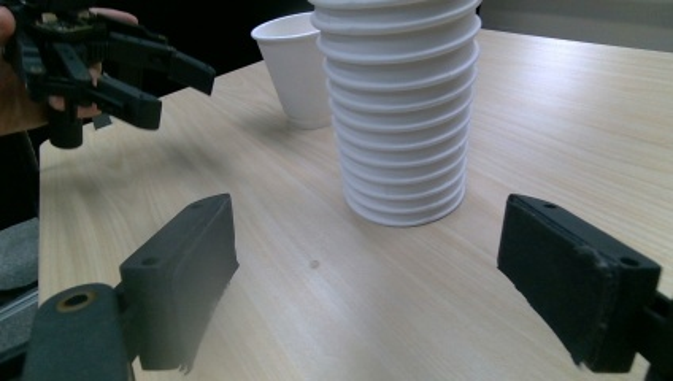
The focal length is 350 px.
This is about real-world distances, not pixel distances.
So how far is point (372,156) from point (323,237)? Tell me briefly. Answer: Estimated: 66 mm.
I want the one farther from the camera, point (300,254) or the single cup at (292,67). Tell me briefly. Answer: The single cup at (292,67) is the farther one.
camera to point (224,207) distance pls
Tell me briefly. Answer: I'd estimate 90 mm.
What's the depth of point (432,223) in this frame? Tell me briefly. Answer: Estimated at 224 mm.
Quick one: point (103,342) or point (323,237), which is farther out from the camera? Tell me briefly. Answer: Point (323,237) is further away.
How far does point (426,254) lie from the point of view of this shot? Tell me briefly. Answer: I'd estimate 205 mm.
distance camera point (372,156)
Tell me briefly. Answer: 198 mm.
